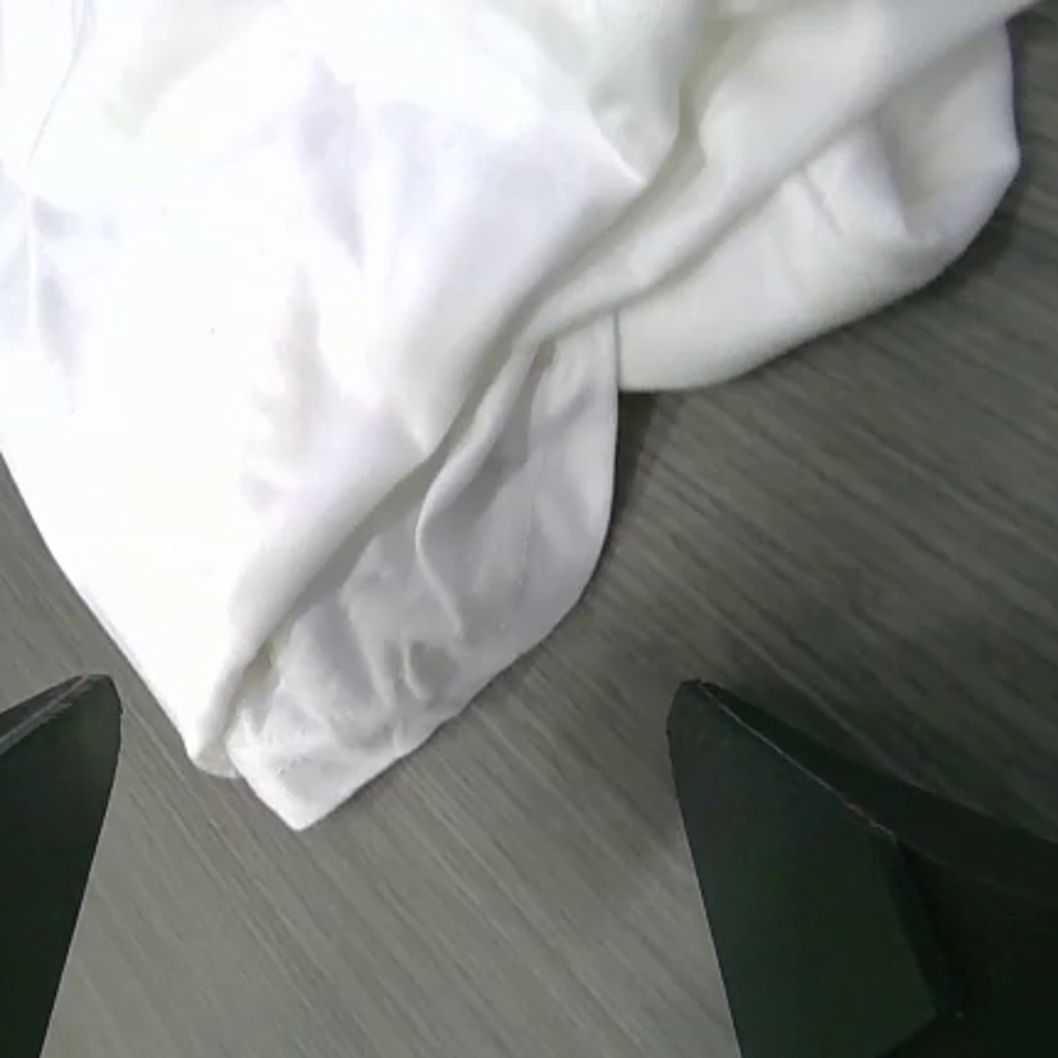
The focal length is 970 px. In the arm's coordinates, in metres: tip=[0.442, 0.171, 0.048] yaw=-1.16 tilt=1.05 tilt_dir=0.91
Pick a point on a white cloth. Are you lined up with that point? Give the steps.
White cloth: pixel (301, 281)
Spot straight below the gripper: (489, 691)
Error right in the picture ≈ -0.021 m
Error up in the picture ≈ 0.070 m
Picture right, in the arm's axes = (cos(yaw), sin(yaw)) = (cos(-1.16), sin(-1.16)) = (0.399, -0.917)
Picture up, in the arm's axes = (-sin(yaw), cos(yaw)) = (0.917, 0.399)
Move = error right * picture right + error up * picture up = -0.021 * (0.399, -0.917) + 0.070 * (0.917, 0.399) = (0.056, 0.047) m
Goal = tip + move = (0.442, 0.171) + (0.056, 0.047) = (0.498, 0.218) m
Length of the move = sqrt(0.056^2 + 0.047^2) = 0.073 m
Lined up (within 0.02 m)? 0.073 >= 0.02, so no
